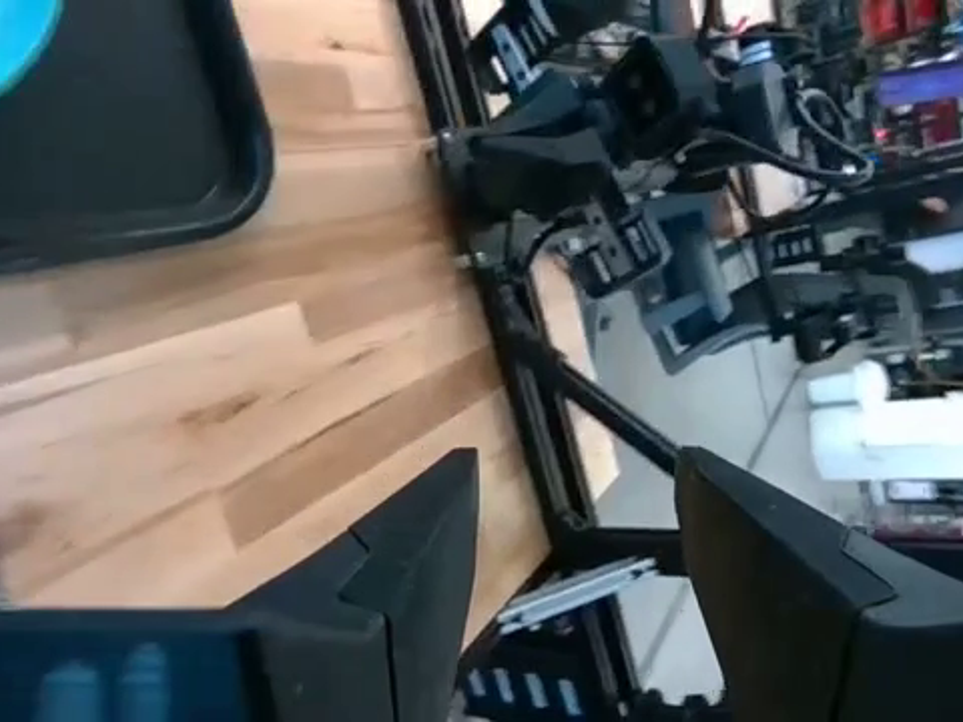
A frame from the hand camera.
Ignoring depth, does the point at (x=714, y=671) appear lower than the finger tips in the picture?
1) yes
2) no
1) yes

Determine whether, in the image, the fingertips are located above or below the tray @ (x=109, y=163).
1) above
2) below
2) below

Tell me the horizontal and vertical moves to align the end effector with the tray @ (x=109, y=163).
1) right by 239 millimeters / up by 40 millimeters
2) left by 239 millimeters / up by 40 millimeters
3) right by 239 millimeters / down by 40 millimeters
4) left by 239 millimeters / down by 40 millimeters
2) left by 239 millimeters / up by 40 millimeters

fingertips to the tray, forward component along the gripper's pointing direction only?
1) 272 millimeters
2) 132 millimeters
1) 272 millimeters

